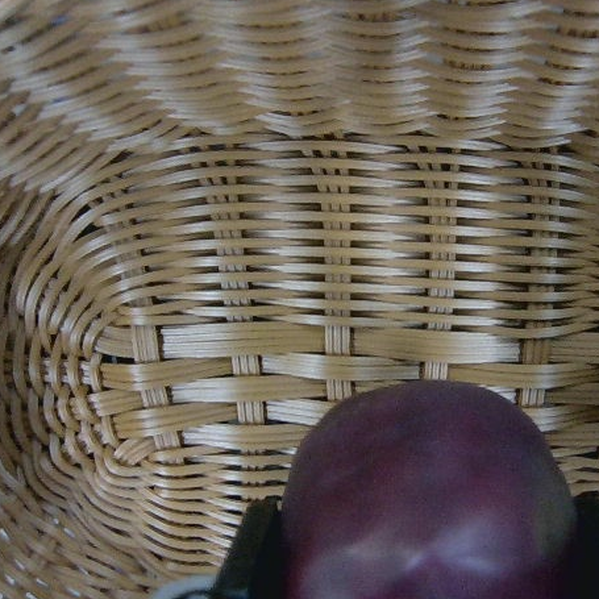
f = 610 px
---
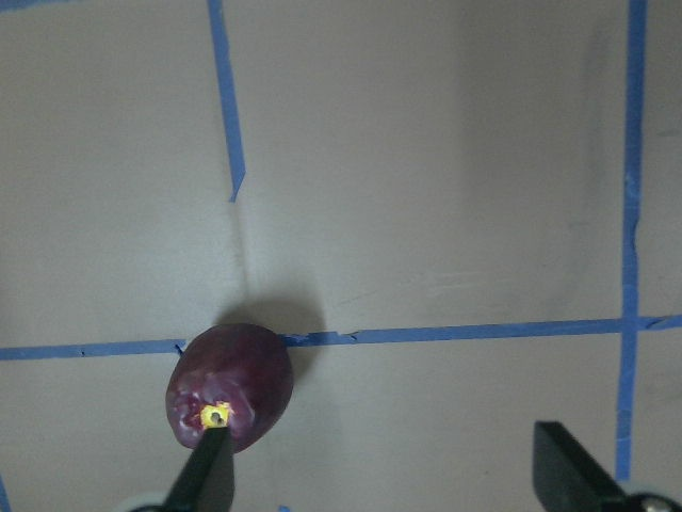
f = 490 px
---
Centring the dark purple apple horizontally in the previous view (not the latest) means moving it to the left.
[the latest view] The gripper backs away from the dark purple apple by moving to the right.
